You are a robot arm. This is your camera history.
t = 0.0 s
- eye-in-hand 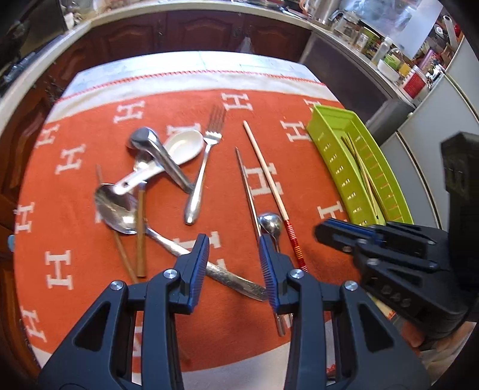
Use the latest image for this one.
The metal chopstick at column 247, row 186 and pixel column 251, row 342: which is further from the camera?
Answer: The more distant is the metal chopstick at column 247, row 186.
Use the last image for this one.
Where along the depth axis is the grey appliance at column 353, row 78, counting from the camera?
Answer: 0.555 meters.
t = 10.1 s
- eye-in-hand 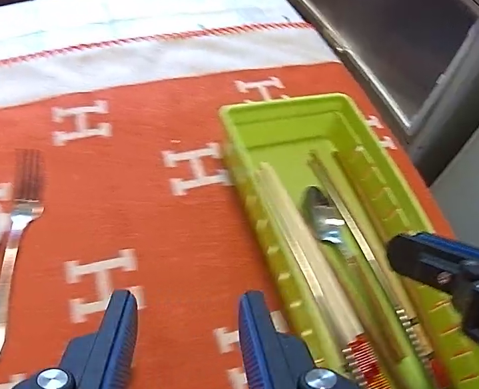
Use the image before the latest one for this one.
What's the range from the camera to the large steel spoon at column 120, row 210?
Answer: 0.153 meters, roughly.
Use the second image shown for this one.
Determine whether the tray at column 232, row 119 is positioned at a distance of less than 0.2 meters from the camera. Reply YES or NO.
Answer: NO
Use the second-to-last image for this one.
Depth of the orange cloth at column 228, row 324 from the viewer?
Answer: I'd say 0.140 meters.
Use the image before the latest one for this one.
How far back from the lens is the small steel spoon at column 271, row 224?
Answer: Close to 0.192 meters.
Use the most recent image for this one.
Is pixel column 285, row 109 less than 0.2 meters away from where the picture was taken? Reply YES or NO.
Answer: NO
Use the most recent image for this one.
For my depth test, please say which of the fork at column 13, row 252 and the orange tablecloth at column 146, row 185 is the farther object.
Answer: That would be the orange tablecloth.
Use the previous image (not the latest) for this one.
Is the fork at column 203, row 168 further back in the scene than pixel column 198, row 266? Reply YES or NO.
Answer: YES
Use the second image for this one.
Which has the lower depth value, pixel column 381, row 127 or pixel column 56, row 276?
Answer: Pixel column 56, row 276, I think.
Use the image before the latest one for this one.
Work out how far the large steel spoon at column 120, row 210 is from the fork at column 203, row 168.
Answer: Roughly 0.103 meters in a straight line.
